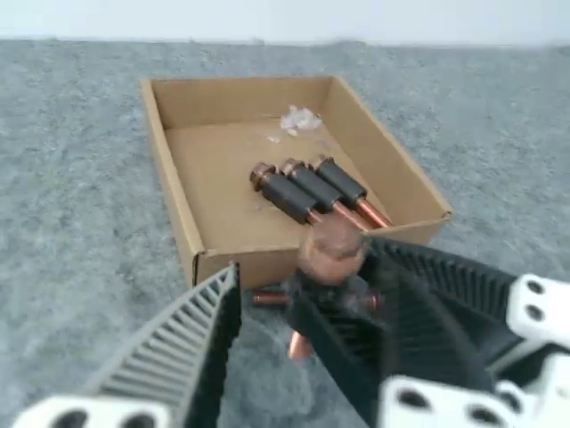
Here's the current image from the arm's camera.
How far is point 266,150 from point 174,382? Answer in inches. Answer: 9.7 inches.
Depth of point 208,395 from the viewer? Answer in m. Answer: 0.089 meters.
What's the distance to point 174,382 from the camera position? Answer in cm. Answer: 8.2 centimeters.
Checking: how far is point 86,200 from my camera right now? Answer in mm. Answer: 245 millimeters.
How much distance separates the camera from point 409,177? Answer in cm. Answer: 27.4 centimeters.
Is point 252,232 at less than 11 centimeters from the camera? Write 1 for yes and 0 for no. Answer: 0
